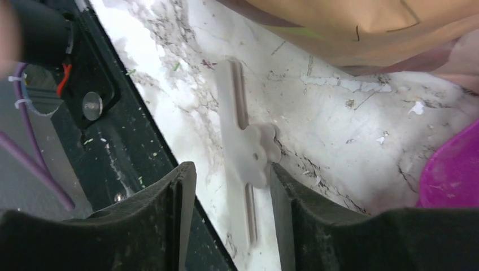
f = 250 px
> Were the bag located at (371, 36) exchanged with an item placed at the very middle of the picture, in which direction, left or right, would the item be carried?
Right
> Suppose the right side of the image were blacked out. Would the part of the bag located at (371, 36) be hidden?
Yes
